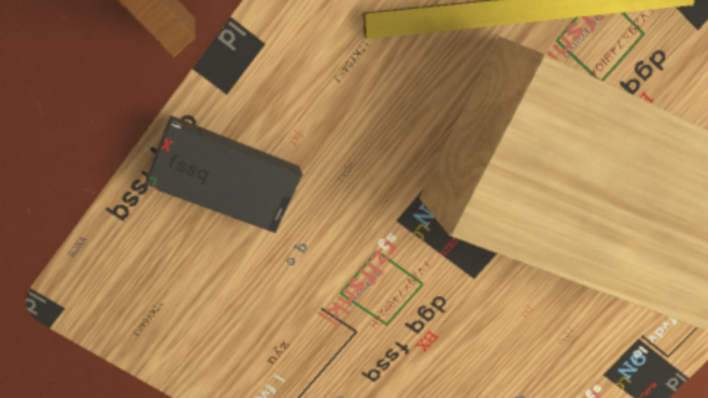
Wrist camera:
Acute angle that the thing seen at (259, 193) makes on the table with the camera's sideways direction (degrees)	26
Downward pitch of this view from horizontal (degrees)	67
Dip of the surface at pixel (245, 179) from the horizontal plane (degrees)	0
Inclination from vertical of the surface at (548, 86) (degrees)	90
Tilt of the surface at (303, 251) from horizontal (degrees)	0
